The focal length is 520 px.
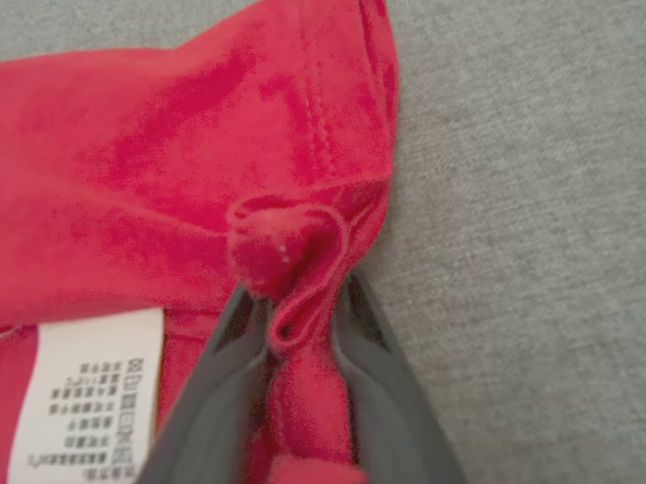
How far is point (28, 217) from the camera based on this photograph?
0.113 metres

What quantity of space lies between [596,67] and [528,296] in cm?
5.7

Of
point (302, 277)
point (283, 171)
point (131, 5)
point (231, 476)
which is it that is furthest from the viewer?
point (131, 5)

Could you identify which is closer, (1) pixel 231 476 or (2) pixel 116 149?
(1) pixel 231 476

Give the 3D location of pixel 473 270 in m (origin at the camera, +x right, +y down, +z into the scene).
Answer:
(0.028, 0.005, 0.095)

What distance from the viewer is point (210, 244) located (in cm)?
10.3

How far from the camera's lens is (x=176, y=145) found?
12.0cm

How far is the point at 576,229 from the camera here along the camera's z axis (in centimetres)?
9.4

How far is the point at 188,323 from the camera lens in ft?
0.328

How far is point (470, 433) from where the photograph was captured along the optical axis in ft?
0.267

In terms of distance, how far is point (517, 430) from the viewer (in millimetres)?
80

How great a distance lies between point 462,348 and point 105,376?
0.066 meters

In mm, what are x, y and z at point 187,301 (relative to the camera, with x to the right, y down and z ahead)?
(-26, 11, 100)

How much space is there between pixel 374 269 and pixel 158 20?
114 mm

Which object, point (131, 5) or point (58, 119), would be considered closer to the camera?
point (58, 119)

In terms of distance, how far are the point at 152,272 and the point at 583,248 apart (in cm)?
8.2

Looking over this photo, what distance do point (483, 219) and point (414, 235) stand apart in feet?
0.044

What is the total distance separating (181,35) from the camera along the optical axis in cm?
15.5

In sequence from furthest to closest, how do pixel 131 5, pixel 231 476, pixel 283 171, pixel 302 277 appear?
pixel 131 5, pixel 283 171, pixel 302 277, pixel 231 476

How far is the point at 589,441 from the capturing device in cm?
7.7

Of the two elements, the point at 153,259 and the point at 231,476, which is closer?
the point at 231,476

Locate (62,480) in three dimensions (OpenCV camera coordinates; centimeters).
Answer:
(-4.6, 4.2, 8.9)

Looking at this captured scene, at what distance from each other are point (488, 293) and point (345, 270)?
2.6 cm
